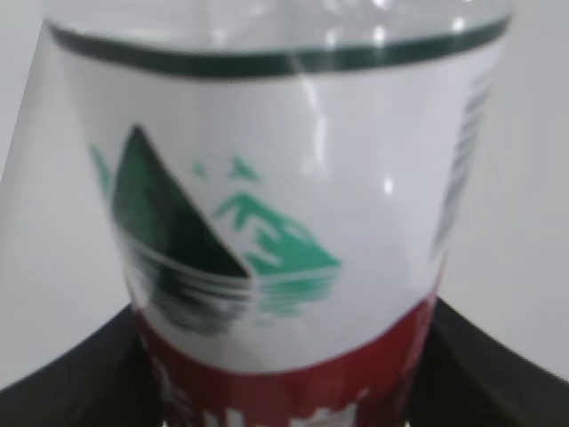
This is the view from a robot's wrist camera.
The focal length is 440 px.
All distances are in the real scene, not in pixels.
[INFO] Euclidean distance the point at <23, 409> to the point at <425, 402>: 76mm
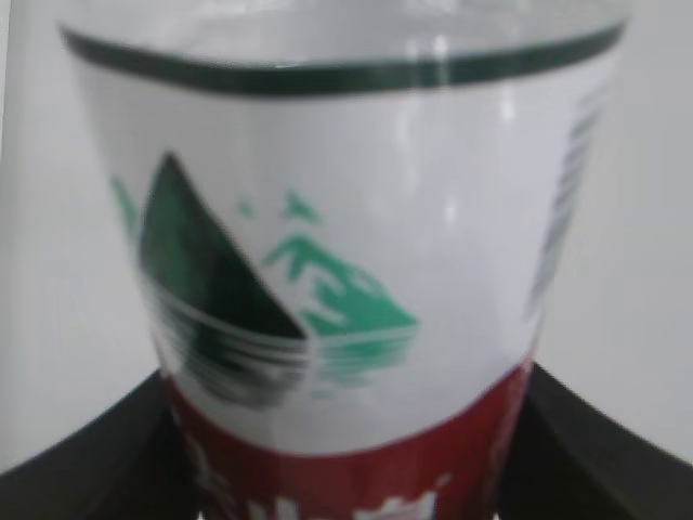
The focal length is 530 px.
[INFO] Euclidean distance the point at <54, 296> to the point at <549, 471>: 343mm
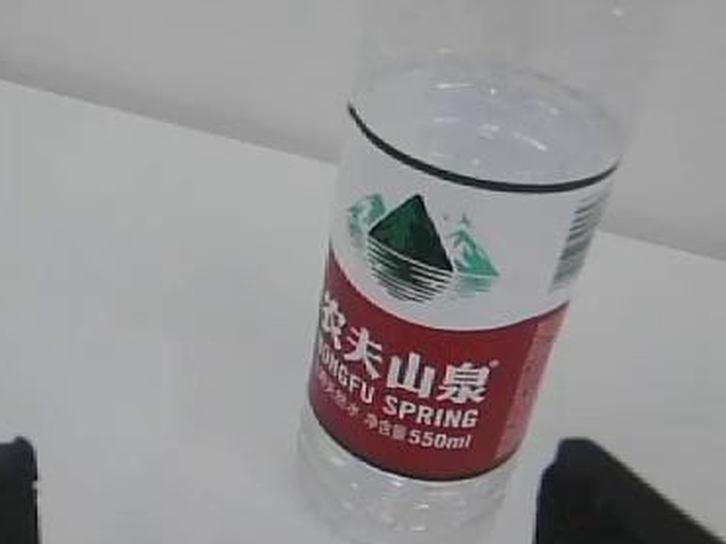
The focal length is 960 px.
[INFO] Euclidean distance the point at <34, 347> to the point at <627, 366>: 215mm
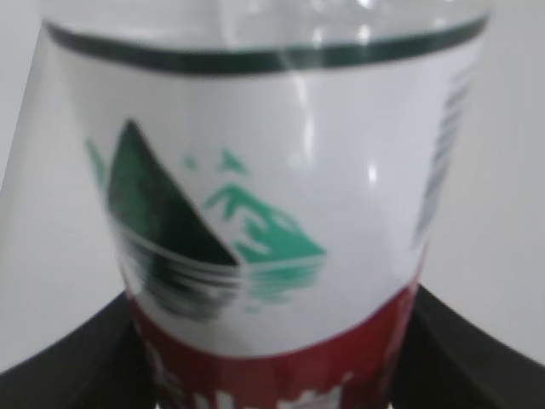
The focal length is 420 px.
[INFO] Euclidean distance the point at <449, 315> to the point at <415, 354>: 11mm
